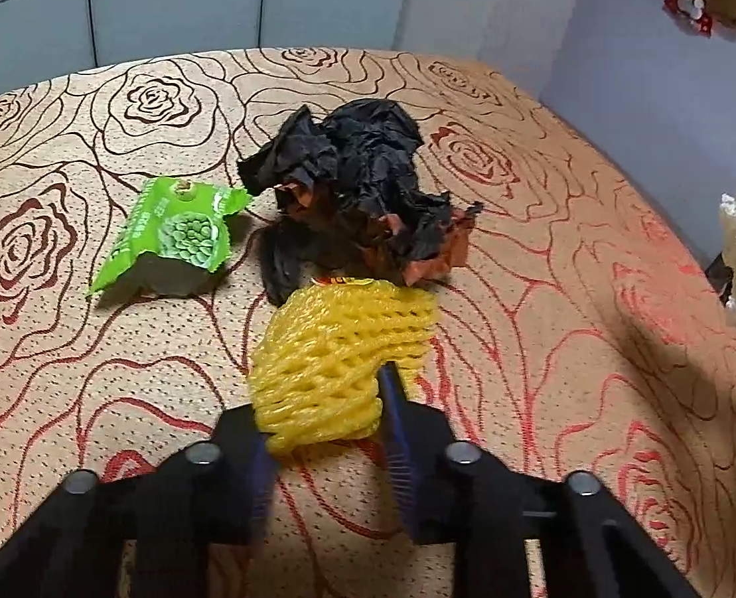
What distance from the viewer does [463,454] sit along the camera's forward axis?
8.1 centimetres

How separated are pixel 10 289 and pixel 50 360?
0.04 m

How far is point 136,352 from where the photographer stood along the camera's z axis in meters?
0.12

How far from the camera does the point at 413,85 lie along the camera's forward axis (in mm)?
306

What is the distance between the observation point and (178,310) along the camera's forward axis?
138 millimetres

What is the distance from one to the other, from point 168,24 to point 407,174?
0.81 m

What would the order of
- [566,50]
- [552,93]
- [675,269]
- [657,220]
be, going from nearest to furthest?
[675,269] < [657,220] < [566,50] < [552,93]

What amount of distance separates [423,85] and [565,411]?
277mm

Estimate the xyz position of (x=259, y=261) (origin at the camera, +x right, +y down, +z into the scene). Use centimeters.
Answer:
(-4.4, -1.5, 16.0)

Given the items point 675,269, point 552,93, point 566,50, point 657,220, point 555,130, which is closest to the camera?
point 675,269

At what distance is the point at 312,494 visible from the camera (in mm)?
111

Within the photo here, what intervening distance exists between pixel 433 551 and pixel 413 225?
102 millimetres

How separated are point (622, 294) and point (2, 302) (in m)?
0.30

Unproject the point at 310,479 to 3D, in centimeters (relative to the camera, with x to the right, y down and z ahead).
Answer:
(-1.6, 5.5, 11.4)

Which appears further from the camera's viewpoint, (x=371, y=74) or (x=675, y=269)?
(x=371, y=74)

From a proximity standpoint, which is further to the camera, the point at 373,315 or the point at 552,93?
the point at 552,93

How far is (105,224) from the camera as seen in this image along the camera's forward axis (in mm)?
153

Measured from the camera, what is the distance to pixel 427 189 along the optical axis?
21.3cm

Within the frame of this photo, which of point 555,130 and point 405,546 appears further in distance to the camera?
point 555,130

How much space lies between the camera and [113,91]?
222 millimetres

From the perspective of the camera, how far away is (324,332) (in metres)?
0.11

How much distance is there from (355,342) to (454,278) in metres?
0.08

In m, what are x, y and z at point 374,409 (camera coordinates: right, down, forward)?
(0.002, 0.030, 0.108)
